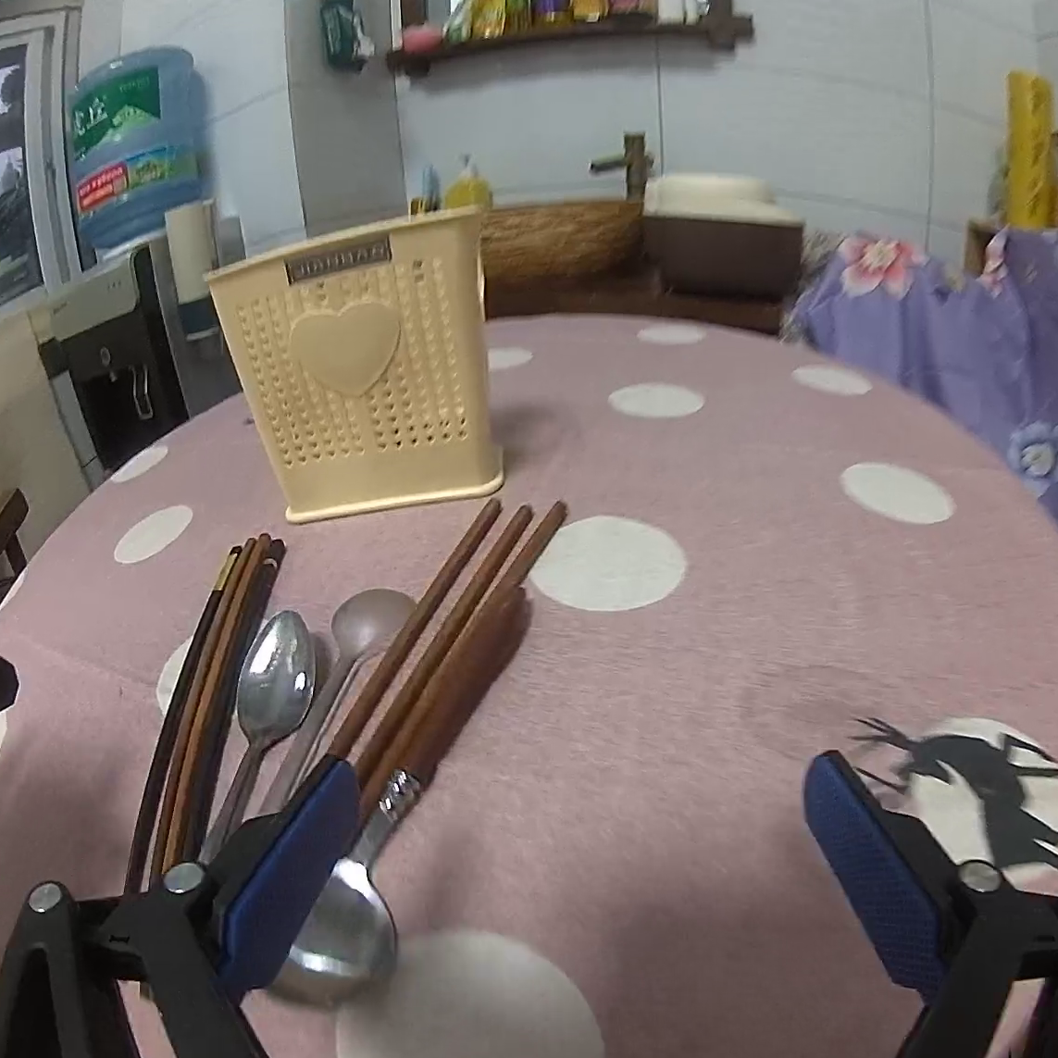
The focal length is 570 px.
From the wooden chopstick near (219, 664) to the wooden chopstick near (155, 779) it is 2.4 in.
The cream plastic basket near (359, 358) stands 5.8 in high.
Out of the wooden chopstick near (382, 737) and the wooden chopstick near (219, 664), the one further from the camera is the wooden chopstick near (219, 664).
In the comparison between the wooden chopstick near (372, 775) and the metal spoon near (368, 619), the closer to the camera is the wooden chopstick.
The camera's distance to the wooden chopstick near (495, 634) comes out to 8.5 in.
